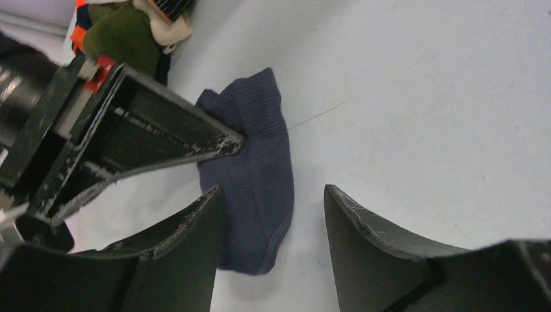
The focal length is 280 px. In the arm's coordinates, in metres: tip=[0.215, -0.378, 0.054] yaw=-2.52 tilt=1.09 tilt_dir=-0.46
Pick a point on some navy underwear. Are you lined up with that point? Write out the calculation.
Navy underwear: at (256, 175)
Going straight down, the gripper lands at: (315, 187)
Gap right in the picture ≈ -0.026 m
Gap up in the picture ≈ 0.009 m
Picture right, in the arm's axes = (cos(yaw), sin(yaw)) = (cos(-2.52), sin(-2.52)) = (-0.813, -0.582)
Picture up, in the arm's axes = (-sin(yaw), cos(yaw)) = (0.582, -0.813)
Move = gap right * picture right + gap up * picture up = -0.026 * (-0.813, -0.582) + 0.009 * (0.582, -0.813) = (0.026, 0.008) m
Target = tip + move = (0.215, -0.378) + (0.026, 0.008) = (0.241, -0.370) m
Length of the move = sqrt(0.026^2 + 0.008^2) = 0.027 m
Lined up (within 0.02 m)? 0.027 >= 0.02, so no
